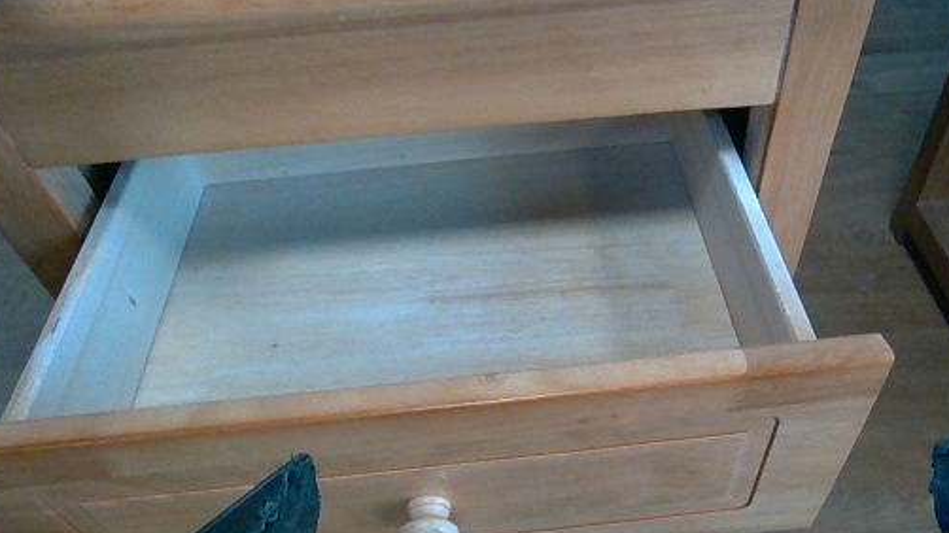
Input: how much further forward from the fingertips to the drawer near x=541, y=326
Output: 30.3 cm.
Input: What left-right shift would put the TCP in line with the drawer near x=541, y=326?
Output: 1.4 cm left.
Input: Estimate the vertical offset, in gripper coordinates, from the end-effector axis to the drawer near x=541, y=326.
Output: 16.3 cm down.
